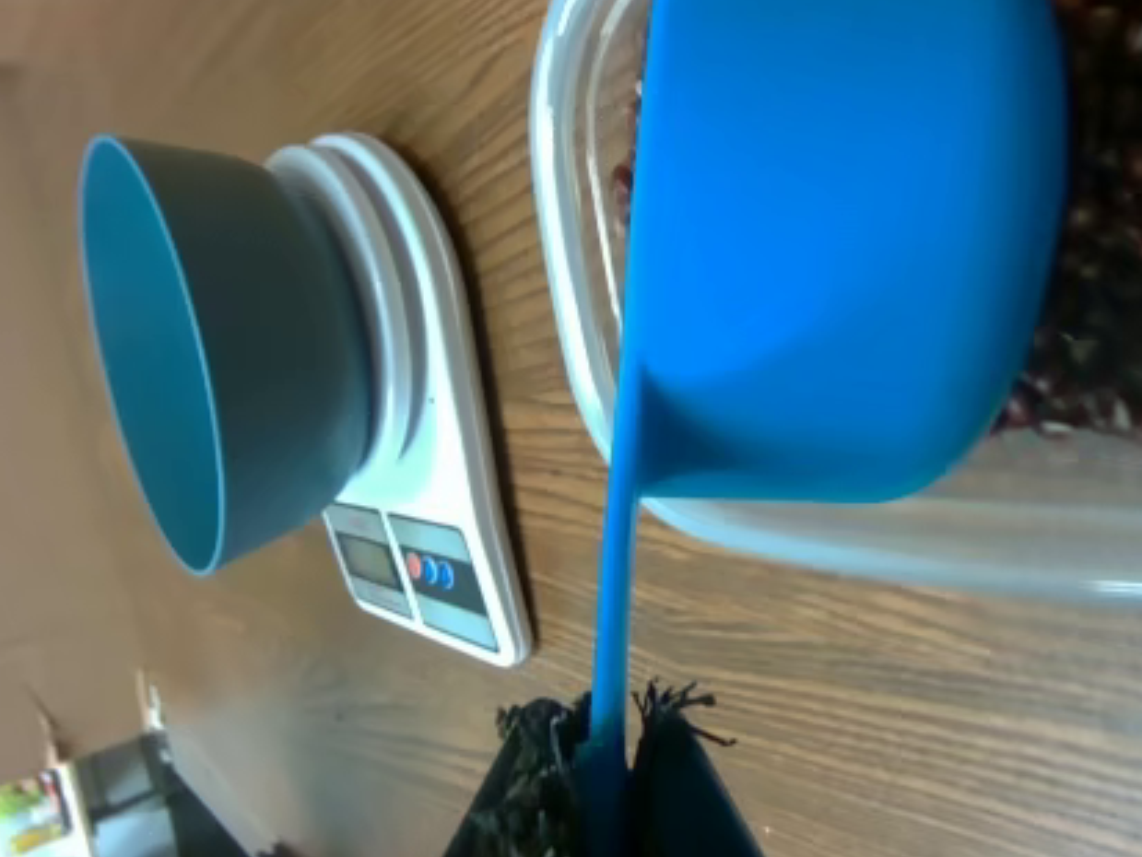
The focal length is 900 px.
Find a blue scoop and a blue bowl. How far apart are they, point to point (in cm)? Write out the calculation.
Blue scoop: pixel (853, 81), depth ≈ 10.2 cm
Blue bowl: pixel (233, 346), depth ≈ 28.1 cm
Difference in the image plane ≈ 15.0 cm
Depth difference = 28.1 - 10.2 = 17.9 cm
Distance = sqrt(difference in the image plane^2 + depth difference^2) = sqrt(15.0^2 + 17.9^2) = 23.4 cm
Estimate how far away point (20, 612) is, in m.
0.993
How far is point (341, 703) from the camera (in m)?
0.560
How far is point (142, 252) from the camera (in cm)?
38.8
